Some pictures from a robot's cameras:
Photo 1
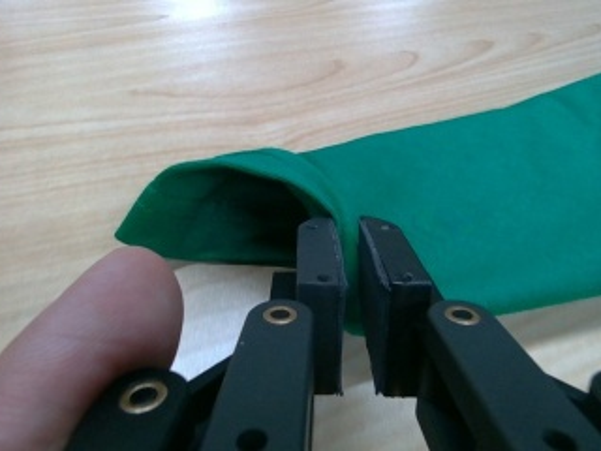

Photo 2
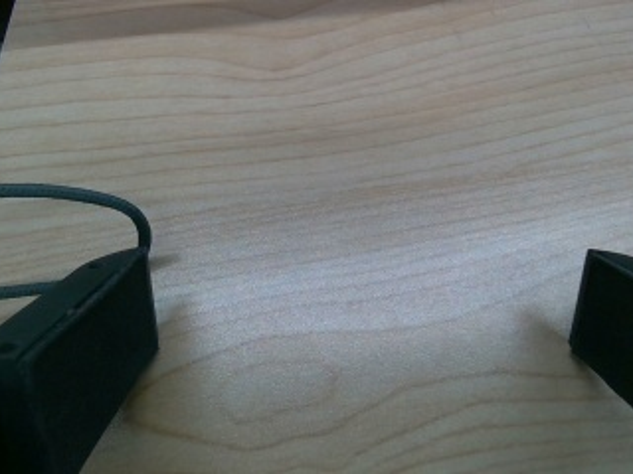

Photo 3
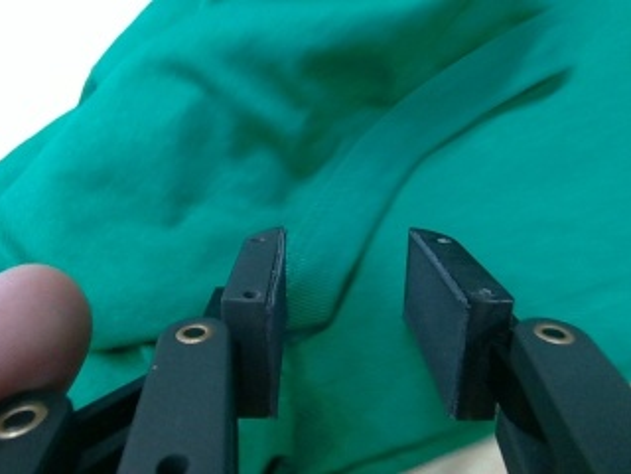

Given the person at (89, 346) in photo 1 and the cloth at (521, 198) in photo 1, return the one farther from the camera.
the cloth
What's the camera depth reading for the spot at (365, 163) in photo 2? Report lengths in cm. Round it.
12 cm
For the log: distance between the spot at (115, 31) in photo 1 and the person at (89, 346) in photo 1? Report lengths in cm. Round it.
19 cm
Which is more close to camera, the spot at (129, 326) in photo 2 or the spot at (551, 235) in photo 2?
the spot at (129, 326) in photo 2
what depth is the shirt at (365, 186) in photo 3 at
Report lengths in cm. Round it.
11 cm
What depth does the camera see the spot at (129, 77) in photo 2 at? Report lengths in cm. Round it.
14 cm
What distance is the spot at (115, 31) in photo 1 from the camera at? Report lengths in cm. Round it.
20 cm
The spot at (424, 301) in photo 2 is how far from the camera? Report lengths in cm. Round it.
10 cm
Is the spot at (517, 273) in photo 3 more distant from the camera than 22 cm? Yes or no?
no
